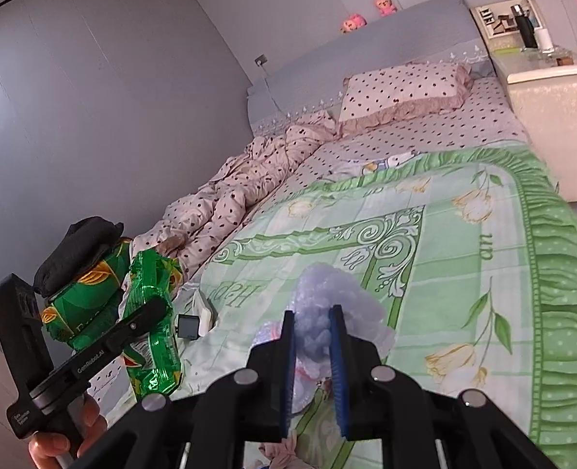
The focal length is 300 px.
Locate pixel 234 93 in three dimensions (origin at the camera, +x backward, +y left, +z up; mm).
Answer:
(-2492, 511, 1292)

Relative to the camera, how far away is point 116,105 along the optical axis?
1.704 m

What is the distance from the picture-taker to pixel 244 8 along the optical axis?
2107 millimetres

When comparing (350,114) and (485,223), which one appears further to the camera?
(350,114)

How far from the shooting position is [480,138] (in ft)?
2.660

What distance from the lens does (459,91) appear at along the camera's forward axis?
1155mm

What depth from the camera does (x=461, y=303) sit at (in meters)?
0.365

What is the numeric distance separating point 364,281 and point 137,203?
1.747m

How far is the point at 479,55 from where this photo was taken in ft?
4.010

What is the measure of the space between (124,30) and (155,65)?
0.453 m

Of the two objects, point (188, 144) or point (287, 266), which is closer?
point (287, 266)

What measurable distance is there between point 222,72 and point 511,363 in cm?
285.3

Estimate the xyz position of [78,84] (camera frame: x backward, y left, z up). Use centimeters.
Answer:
(-147.8, 146.1, 103.5)

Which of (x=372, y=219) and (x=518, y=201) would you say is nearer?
(x=518, y=201)

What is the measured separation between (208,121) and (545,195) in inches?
93.19

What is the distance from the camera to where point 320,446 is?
316mm

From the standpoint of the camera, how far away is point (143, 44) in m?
1.833
